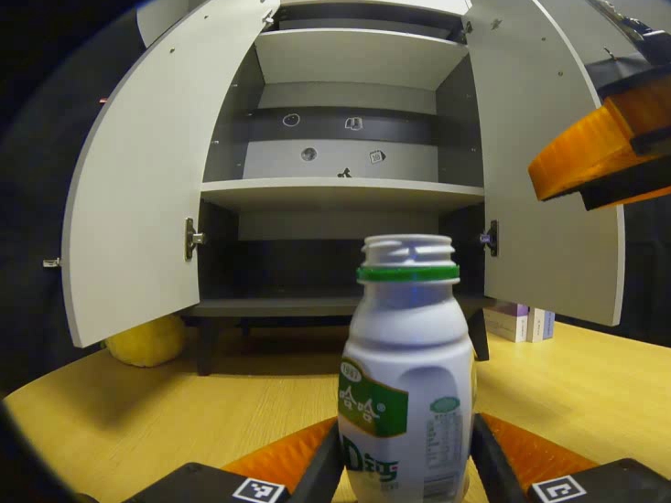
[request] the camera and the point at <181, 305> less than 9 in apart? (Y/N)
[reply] N
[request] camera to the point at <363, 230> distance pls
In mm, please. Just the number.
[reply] 656
